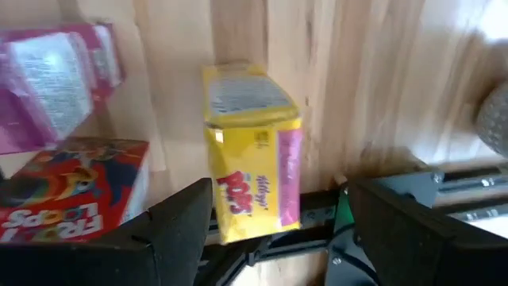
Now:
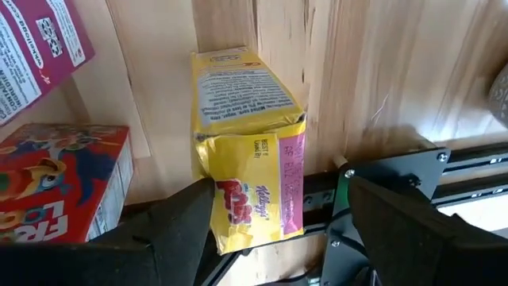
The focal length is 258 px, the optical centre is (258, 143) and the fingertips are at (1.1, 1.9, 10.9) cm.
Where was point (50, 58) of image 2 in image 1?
[99, 80]
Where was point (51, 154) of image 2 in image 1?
[82, 163]
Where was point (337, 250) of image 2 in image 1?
[339, 268]
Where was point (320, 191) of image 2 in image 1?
[322, 207]
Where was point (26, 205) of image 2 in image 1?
[65, 205]
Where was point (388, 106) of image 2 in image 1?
[384, 128]
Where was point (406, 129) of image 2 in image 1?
[402, 151]
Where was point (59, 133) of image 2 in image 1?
[88, 146]
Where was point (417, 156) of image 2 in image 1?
[412, 175]
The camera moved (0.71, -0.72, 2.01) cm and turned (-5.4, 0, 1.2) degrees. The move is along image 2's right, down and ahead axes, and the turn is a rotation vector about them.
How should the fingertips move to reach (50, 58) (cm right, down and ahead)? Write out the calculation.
In image 1: (99, 80)
Lens distortion: small
With the camera's turn undone = (99, 80) rotated by (5.4, 0, -1.2) degrees = (93, 57)
Shift in x = 93 - 50 = 43 px
Pixels from centre = 93 - 258 = -165 px
Depth = (focal length * move right - pixels from centre * move ahead) / shift = (258 * 0.71 - (-165) * 2.01) / 43 = (183.18 - (-331.65)) / 43 = 514.83 / 43 = 12.0 cm
Right of the camera = (x - centre x) * depth / focal length = (50 - 258) * 12.0 / 258 = -9.7 cm
Down from the camera = (y - centre y) * depth / focal length = (58 - 143) * 12.0 / 258 = -4.0 cm
Offset = (right, down, depth) - fingertips = (-9.7, -4.0, 12.0) - (1.1, 1.9, 10.9) = (-10.8, -5.9, 1.1) cm
Is that point where the fingertips would close? no
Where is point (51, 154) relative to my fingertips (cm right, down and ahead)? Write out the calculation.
In image 1: (82, 163)
Lens distortion: small
With the camera's turn undone = (82, 163) rotated by (5.4, 0, -1.2) degrees = (83, 142)
Shift in x = 83 - 51 = 32 px
Pixels from centre = 83 - 258 = -175 px
Depth = (focal length * move right - pixels from centre * move ahead) / shift = (258 * 0.71 - (-175) * 2.01) / 32 = (183.18 - (-351.75)) / 32 = 534.93 / 32 = 16.7 cm
Right of the camera ≈ -13.6 cm
Down from the camera ≈ 0.7 cm
Offset = (right, down, depth) - fingertips = (-13.6, 0.7, 16.7) - (1.1, 1.9, 10.9) = (-14.7, -1.2, 5.8) cm
Is that point where the fingertips would close? no
